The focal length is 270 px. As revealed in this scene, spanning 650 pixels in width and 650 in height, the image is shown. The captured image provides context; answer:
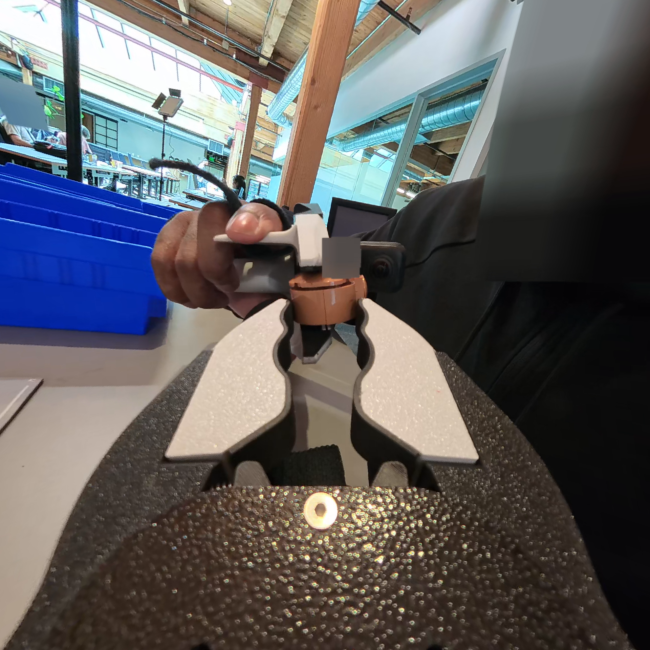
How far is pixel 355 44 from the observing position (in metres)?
3.845

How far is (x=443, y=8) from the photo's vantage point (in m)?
2.453

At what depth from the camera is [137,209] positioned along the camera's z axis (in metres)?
0.668

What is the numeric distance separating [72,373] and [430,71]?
3542 millimetres

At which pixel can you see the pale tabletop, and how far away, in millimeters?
(88, 404), 203 millimeters

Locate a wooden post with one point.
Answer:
(316, 105)

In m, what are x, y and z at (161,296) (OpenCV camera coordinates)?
(-0.169, -0.029, 0.282)

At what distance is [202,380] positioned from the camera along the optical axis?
8.1 cm

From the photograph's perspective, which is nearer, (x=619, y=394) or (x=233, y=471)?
(x=233, y=471)

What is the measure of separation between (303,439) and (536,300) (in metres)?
0.216

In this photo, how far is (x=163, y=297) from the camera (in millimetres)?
282

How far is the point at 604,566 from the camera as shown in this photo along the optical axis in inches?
6.06

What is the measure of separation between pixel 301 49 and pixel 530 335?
232.02 inches

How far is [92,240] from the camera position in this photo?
236 mm

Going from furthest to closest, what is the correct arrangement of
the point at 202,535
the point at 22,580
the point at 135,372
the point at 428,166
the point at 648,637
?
the point at 428,166 → the point at 135,372 → the point at 648,637 → the point at 22,580 → the point at 202,535

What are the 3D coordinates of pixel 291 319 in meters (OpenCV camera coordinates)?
(-0.015, -0.002, 0.122)

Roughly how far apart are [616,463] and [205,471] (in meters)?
0.225

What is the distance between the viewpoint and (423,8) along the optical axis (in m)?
2.721

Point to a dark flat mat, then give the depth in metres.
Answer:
(14, 401), 0.185 metres

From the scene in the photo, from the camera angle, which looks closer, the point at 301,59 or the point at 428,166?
the point at 301,59
